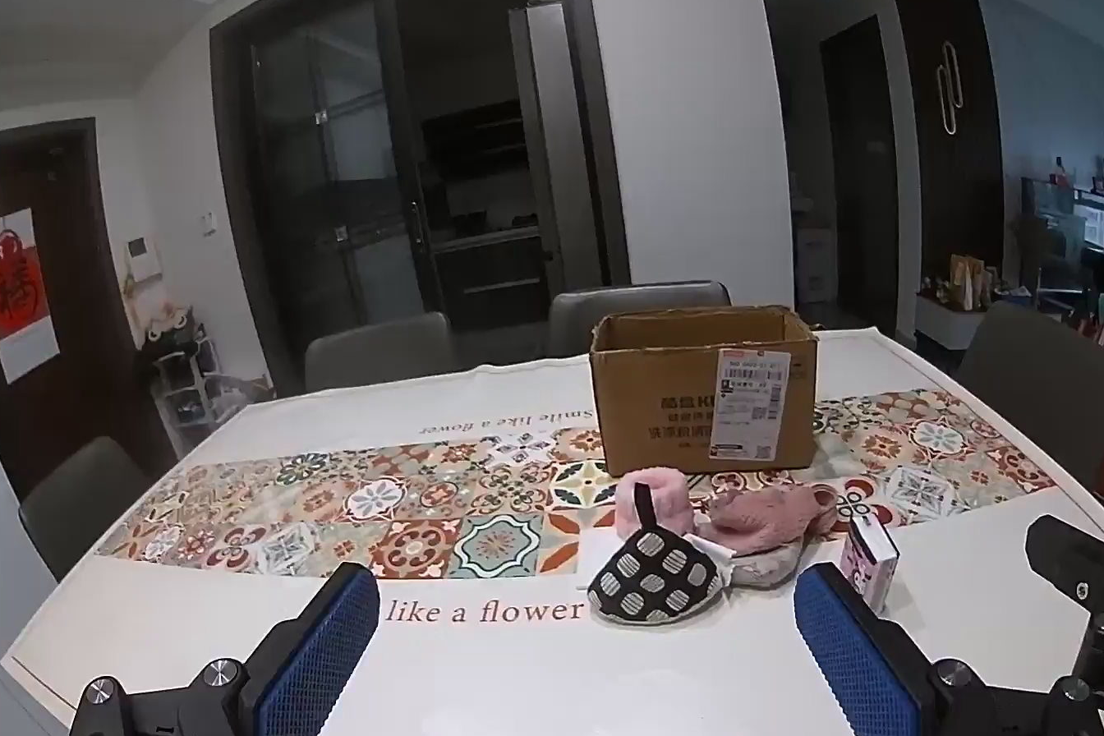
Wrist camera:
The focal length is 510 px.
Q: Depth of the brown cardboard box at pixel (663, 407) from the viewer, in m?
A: 0.517 m
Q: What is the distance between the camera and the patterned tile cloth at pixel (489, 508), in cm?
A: 55.0 cm
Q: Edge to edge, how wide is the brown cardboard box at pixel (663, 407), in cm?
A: 22.9 cm
